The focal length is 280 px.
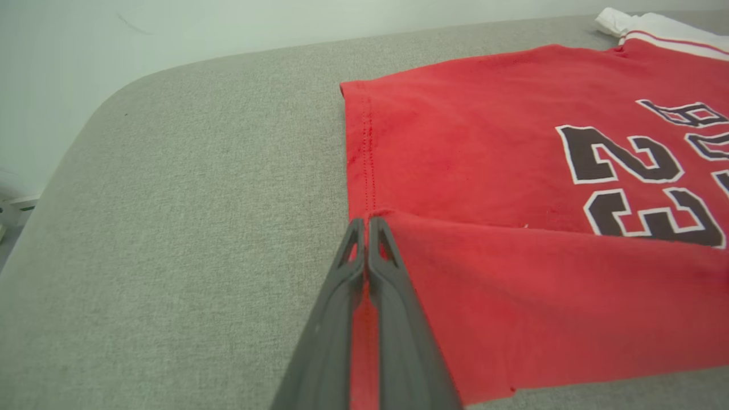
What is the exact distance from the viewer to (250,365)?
0.142m

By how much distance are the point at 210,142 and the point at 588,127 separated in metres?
0.283

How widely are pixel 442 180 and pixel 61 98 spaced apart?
0.607m

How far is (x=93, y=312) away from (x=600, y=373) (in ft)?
0.907

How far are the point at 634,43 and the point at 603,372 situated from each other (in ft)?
0.897

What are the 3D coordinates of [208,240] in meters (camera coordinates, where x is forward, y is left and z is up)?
(0.180, 0.099, -0.028)

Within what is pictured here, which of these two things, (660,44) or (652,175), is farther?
(660,44)

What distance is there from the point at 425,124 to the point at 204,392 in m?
0.203

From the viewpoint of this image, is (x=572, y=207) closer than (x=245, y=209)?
Yes

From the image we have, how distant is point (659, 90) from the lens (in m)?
0.201

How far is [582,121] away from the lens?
18.8 cm

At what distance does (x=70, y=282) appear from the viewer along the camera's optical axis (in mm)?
180

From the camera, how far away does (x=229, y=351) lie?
14.6 cm

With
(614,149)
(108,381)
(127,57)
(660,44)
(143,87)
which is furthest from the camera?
(127,57)

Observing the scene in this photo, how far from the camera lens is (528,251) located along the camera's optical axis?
0.403 ft

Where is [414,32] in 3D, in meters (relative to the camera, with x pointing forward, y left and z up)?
(0.303, -0.058, 0.180)

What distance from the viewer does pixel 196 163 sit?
0.219 metres

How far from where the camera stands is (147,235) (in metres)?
0.188

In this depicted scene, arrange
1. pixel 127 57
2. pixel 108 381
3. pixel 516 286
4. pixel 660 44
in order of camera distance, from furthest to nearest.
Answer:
pixel 127 57
pixel 660 44
pixel 108 381
pixel 516 286

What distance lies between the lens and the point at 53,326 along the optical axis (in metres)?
0.166

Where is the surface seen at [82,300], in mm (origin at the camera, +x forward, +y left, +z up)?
(171, 179, -67)

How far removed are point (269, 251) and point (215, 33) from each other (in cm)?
37.8
